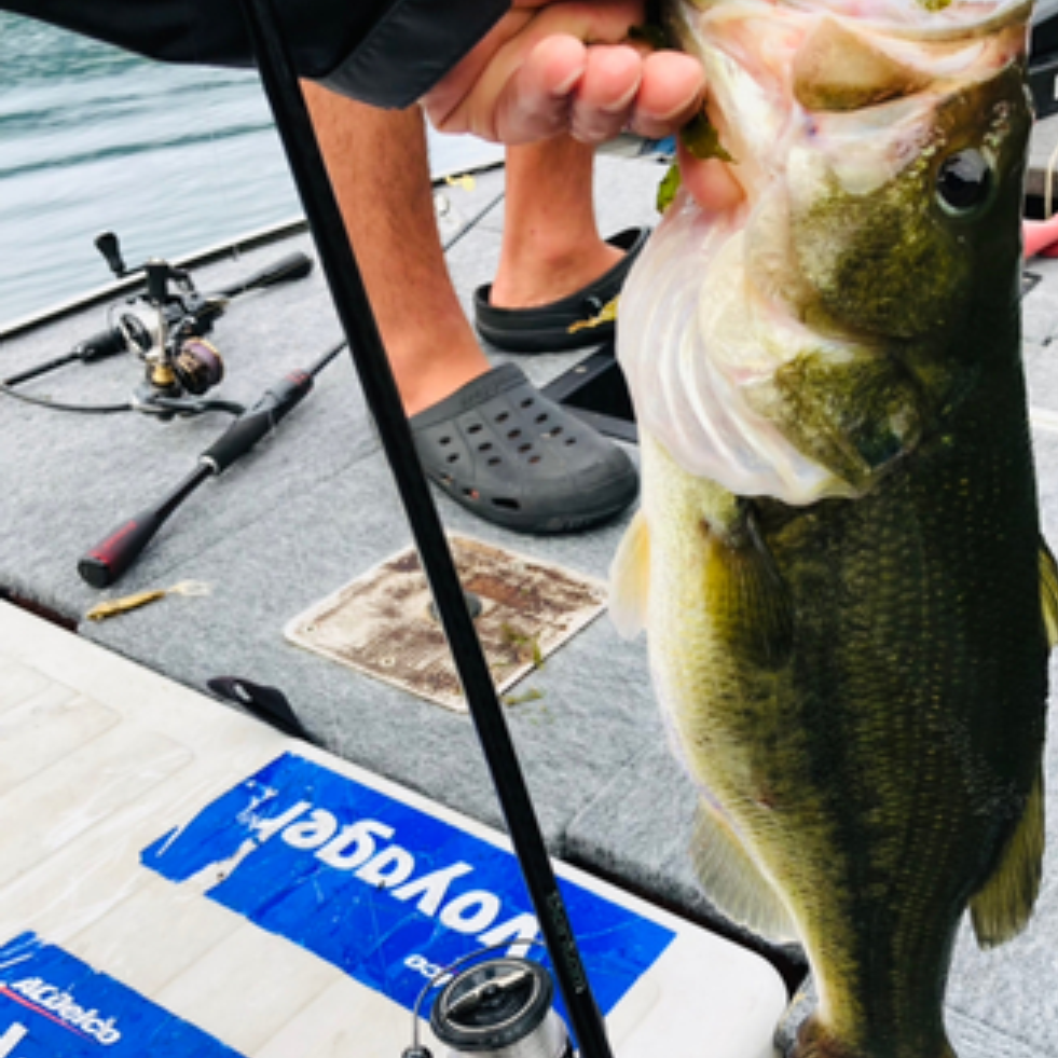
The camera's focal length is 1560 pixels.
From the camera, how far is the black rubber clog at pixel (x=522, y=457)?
50.5 in
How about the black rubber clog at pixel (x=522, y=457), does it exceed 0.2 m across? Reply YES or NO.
NO
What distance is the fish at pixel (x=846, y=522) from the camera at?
24.3 in
